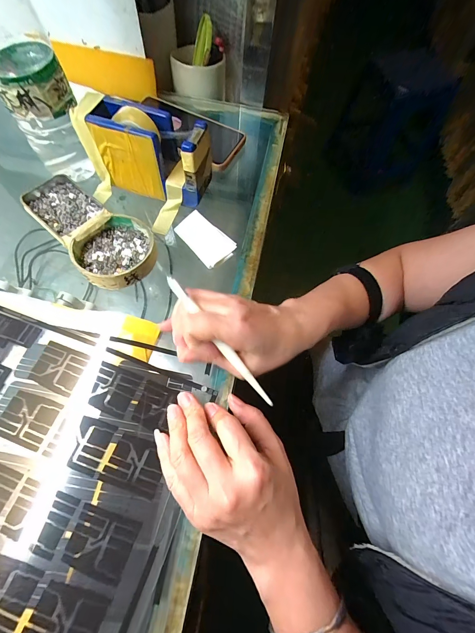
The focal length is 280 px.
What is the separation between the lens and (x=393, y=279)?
339 millimetres

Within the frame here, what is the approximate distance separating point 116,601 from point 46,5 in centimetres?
64.3

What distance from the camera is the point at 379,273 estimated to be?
0.35 metres

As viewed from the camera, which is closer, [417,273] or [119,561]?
[119,561]

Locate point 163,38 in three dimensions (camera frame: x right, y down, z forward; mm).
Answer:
(-113, -425, 433)

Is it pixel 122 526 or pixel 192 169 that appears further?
pixel 192 169

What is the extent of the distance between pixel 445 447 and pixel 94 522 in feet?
0.85

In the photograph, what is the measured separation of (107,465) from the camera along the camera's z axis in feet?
0.73

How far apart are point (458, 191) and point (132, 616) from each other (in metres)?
1.46

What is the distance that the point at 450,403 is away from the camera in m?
0.21

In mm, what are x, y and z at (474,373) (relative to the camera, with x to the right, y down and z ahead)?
(173, 41, 206)

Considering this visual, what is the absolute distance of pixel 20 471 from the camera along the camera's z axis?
218 mm

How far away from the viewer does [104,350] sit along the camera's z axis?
258 mm

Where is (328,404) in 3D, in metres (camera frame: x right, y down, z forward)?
(0.134, 0.129, 0.417)

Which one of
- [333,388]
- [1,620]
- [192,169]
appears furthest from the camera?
[333,388]

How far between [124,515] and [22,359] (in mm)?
160

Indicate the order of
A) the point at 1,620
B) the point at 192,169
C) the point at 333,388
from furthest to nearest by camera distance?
the point at 333,388, the point at 192,169, the point at 1,620

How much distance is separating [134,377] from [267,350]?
4.76 inches

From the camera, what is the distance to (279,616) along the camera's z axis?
0.20m

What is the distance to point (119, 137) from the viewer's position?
28.7cm

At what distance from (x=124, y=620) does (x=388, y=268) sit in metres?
0.40

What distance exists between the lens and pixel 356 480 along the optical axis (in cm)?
29.6

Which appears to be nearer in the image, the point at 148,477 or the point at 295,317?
the point at 148,477
